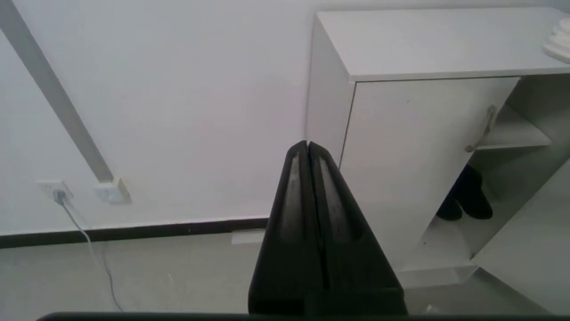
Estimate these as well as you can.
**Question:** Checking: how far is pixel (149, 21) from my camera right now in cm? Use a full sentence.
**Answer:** The camera depth at pixel (149, 21) is 50.1cm.

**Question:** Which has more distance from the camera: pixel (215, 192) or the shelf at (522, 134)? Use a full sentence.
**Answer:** Measured from the camera, the farther of the shelf at (522, 134) and pixel (215, 192) is pixel (215, 192).

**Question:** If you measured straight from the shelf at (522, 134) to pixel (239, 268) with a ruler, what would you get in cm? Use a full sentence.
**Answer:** The direct distance between the shelf at (522, 134) and pixel (239, 268) works out to 76.2cm.

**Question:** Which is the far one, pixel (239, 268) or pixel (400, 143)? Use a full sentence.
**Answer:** Of pixel (239, 268) and pixel (400, 143), the camera is farther from pixel (239, 268).

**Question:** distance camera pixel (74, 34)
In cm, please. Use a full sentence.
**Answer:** From the lens, pixel (74, 34) is about 50.0cm away.

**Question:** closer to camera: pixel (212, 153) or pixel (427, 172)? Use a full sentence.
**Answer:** Between pixel (212, 153) and pixel (427, 172), the one closer to the camera is pixel (427, 172).

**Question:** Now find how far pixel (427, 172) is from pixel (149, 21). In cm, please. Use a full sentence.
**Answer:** Taking depth into account, pixel (149, 21) and pixel (427, 172) are 54.0cm apart.

